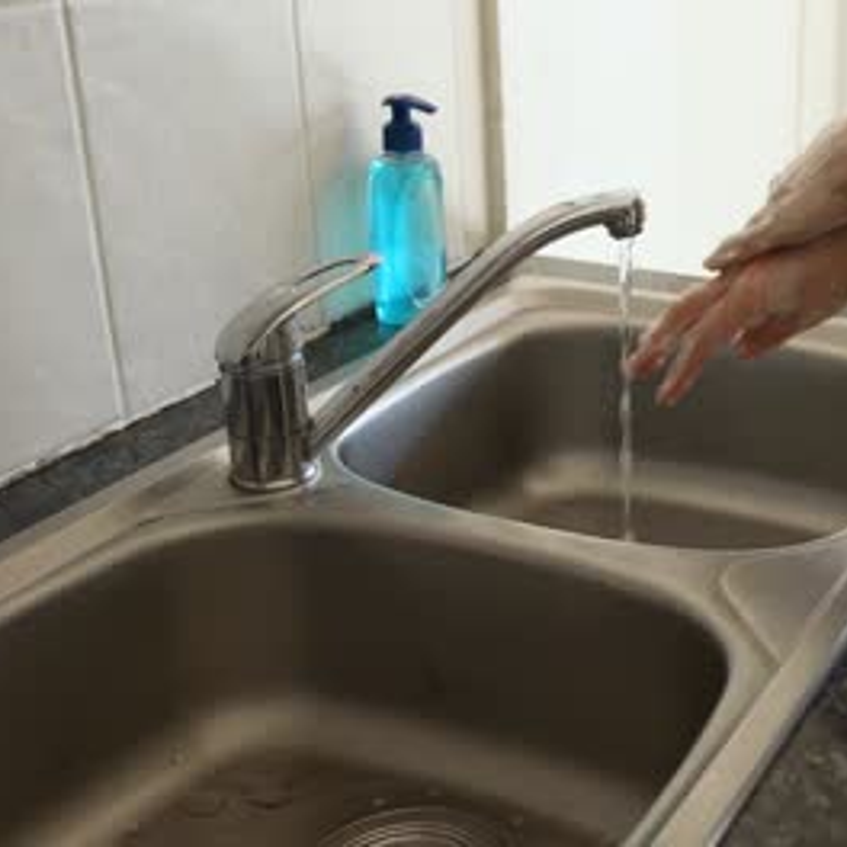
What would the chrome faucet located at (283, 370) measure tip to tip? 0.27m.
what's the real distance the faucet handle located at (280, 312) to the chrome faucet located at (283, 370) 0.04m.
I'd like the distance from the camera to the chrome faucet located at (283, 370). 1.35m.
